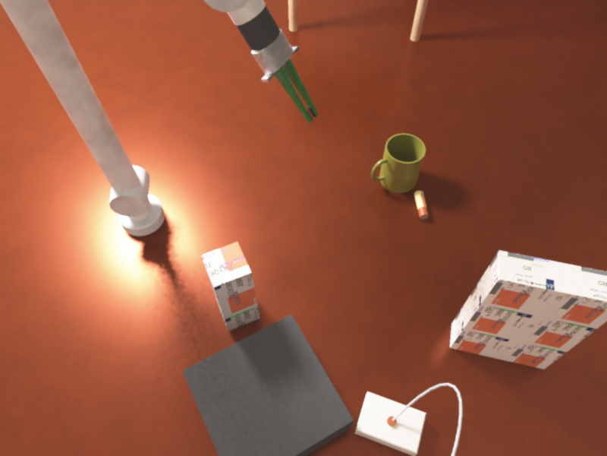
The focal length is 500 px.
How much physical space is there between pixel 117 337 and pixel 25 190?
484mm

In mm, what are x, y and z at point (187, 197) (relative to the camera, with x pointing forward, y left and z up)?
(1209, 283, 75)

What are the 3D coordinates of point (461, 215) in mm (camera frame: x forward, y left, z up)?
(1180, -375, 30)

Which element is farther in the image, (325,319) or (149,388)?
(325,319)

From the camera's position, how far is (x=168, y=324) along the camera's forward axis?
1029 mm

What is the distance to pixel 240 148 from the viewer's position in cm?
129.5

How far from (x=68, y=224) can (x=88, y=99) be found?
0.425 m

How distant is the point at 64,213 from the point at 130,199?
249mm

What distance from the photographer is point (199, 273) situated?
1.094m

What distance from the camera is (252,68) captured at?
146.7cm

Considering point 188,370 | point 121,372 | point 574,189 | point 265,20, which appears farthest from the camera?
point 574,189

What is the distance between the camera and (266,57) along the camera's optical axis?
835 mm

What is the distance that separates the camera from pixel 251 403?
88.0 centimetres

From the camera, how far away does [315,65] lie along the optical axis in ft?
4.837

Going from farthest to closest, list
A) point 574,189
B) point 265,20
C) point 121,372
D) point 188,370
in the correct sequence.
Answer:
point 574,189, point 121,372, point 188,370, point 265,20

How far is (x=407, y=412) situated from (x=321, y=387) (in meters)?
0.164

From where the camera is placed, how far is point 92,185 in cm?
122.7

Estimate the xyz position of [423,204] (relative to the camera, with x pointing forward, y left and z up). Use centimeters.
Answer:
(117.2, -28.3, 5.6)

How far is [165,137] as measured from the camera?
131.5cm

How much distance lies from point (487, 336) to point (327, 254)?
0.376m

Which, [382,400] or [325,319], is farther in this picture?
[325,319]

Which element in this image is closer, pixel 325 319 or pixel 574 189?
pixel 325 319

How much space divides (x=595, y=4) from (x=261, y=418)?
1.678 m
